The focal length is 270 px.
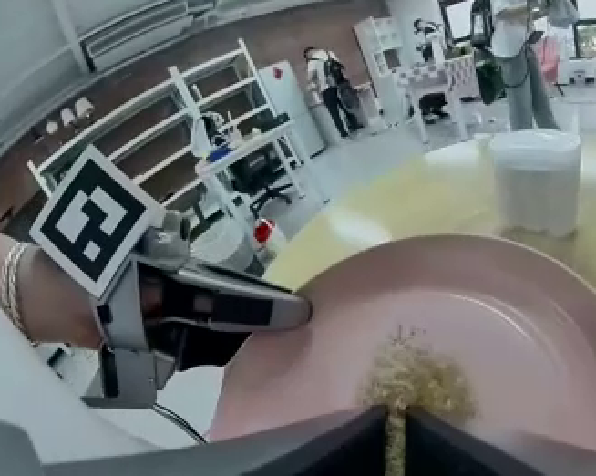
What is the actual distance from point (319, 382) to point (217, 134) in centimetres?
281.6

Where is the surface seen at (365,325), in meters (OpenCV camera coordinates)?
(0.048, 0.065, 0.193)

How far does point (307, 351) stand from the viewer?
20.5 centimetres

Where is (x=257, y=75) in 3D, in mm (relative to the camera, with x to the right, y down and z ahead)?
(-680, -2310, 3906)

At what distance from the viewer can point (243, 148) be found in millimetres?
2203

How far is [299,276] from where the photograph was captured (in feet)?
1.046

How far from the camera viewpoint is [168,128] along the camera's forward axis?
13.337 feet

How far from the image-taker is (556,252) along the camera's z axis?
15.2 cm

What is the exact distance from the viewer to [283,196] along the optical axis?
126.08 inches

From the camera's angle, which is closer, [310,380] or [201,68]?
[310,380]

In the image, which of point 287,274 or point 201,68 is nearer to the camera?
point 287,274

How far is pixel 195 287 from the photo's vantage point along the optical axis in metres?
0.186

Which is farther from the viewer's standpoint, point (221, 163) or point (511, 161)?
point (221, 163)

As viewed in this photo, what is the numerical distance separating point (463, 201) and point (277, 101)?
14.579 feet

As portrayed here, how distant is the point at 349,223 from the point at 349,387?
225 mm

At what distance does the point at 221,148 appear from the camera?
2291 mm

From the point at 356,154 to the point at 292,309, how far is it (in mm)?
3771
